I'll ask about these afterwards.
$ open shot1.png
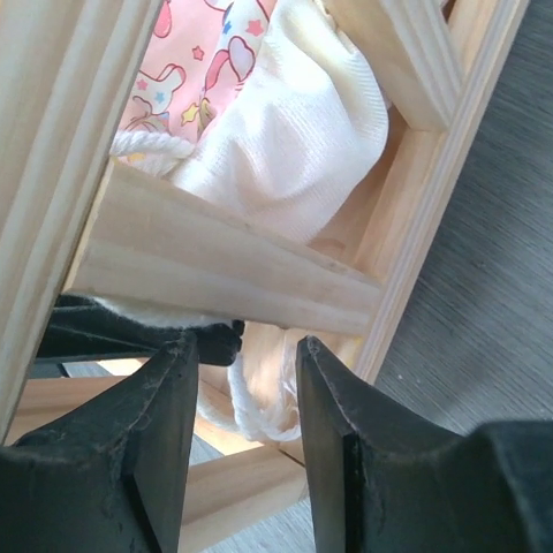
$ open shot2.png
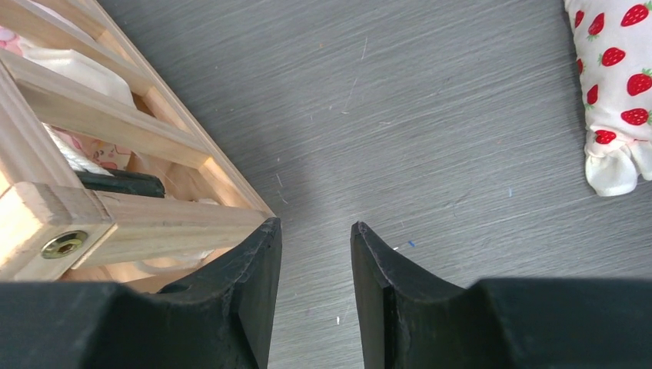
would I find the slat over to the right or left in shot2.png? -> left
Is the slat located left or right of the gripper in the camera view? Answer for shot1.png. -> left
